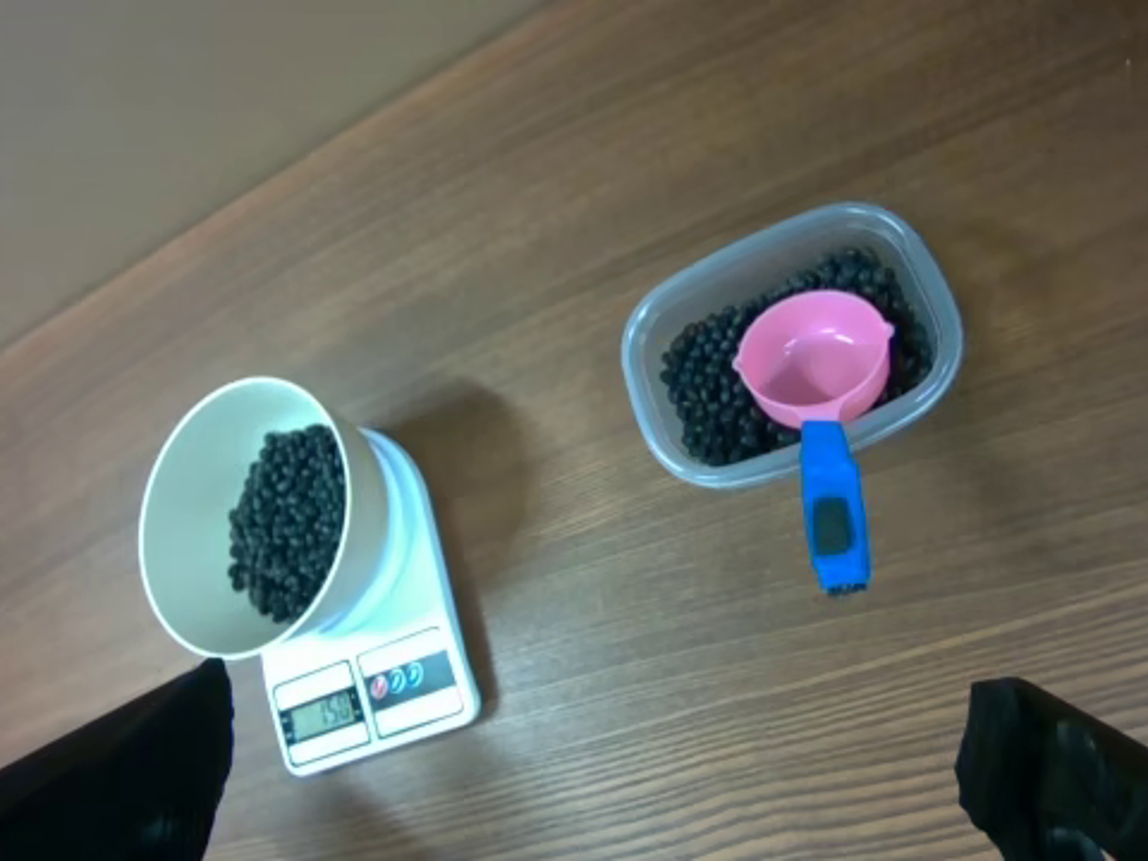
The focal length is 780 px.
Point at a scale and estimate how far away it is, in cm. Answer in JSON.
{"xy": [369, 680], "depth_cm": 49.7}
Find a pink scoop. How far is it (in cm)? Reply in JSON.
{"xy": [811, 359], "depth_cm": 41.4}
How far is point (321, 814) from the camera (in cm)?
51.6
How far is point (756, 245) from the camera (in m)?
0.398
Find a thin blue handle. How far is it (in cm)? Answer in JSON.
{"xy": [833, 477], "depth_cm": 34.5}
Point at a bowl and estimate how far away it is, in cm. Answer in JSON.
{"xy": [264, 405], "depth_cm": 49.5}
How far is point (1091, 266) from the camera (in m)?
0.403
